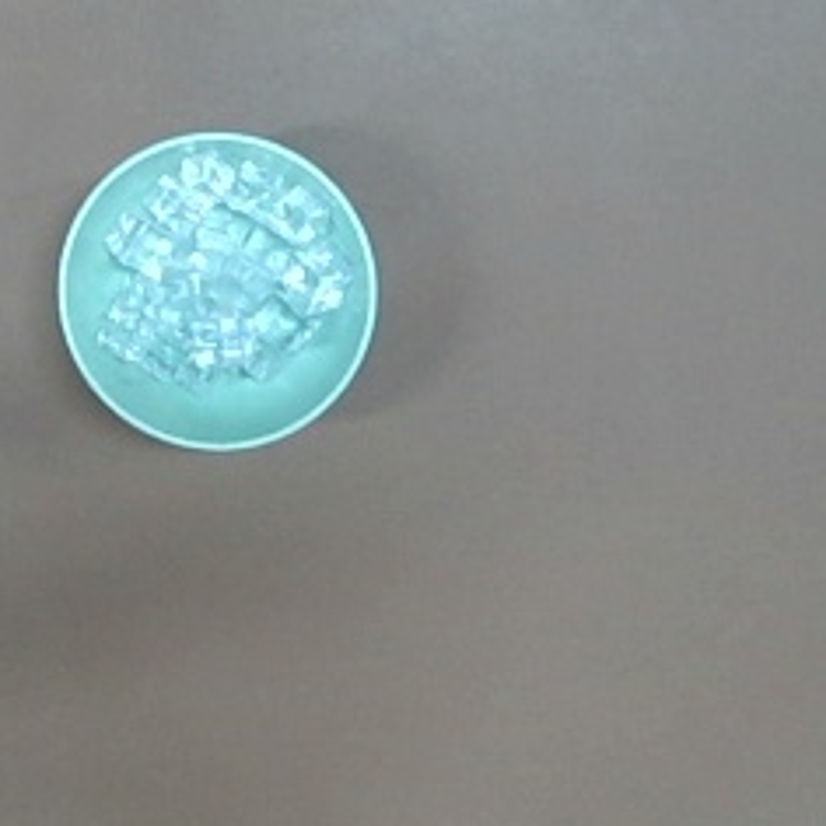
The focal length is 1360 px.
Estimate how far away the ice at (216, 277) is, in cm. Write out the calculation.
True size ≈ 10.9 cm
Edge pixels: (131, 363), (307, 187)
Size in pixels = √((307 − 131)² + (363 − 187)²) = 249 px
Distance from the camera = focal length × true size / size in pixels = 1360 × 10.9 / 249 = 59.5 cm
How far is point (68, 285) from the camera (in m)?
0.576
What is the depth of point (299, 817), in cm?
66.7
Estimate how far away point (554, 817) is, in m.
0.663
